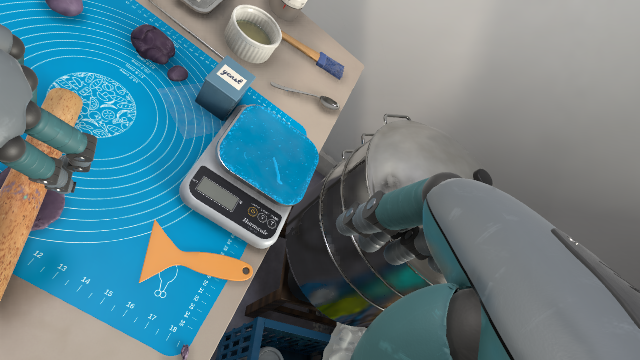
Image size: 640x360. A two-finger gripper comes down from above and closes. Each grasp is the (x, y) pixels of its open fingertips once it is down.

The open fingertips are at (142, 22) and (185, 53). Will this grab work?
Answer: No

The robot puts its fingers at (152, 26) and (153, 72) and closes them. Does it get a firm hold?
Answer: Yes

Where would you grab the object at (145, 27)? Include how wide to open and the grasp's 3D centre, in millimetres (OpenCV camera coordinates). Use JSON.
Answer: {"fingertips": [[128, 31], [173, 64]], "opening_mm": 73, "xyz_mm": [-243, -190, 565]}

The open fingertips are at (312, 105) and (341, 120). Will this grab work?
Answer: No

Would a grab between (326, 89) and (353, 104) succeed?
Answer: No

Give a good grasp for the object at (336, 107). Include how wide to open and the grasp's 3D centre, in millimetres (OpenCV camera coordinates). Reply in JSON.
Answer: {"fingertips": [[310, 94], [345, 112]], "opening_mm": 78, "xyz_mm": [16, -142, 734]}

